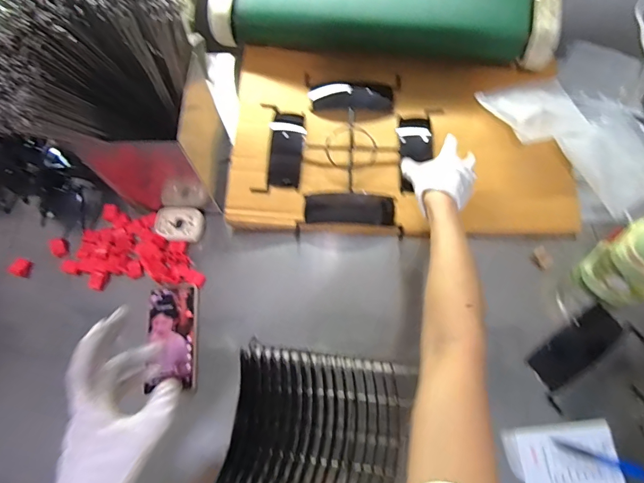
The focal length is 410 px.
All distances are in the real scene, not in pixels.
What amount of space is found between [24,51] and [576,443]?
81.8 centimetres

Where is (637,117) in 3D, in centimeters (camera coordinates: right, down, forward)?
(54.5, -21.4, 70.7)

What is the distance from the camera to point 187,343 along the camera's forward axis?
61.1cm

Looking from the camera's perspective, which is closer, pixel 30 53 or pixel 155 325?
pixel 30 53

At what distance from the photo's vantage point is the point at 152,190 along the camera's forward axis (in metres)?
0.717

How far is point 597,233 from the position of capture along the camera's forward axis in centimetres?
65.7

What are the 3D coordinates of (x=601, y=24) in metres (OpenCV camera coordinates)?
(0.587, -0.454, 0.860)

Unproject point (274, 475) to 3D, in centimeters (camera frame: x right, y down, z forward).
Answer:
(-5.5, 27.0, 47.4)

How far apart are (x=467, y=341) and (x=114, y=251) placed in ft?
1.892

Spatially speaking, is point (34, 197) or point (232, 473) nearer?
point (232, 473)

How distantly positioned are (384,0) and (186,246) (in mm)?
547

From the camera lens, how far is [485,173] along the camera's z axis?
69.1 cm

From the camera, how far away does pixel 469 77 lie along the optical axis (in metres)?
0.745

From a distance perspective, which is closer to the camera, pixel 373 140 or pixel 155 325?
pixel 155 325

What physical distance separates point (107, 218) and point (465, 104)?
0.662m

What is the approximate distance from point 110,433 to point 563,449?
54.6 cm

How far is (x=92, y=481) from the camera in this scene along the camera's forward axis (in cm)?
31.1

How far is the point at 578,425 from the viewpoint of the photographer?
556 millimetres

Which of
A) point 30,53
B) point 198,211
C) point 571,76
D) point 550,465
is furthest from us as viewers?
point 571,76

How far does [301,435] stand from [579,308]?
470 millimetres

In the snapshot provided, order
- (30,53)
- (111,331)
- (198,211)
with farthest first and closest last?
(198,211) > (30,53) > (111,331)

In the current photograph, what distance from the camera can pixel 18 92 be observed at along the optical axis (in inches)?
17.60

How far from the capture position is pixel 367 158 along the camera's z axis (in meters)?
0.703
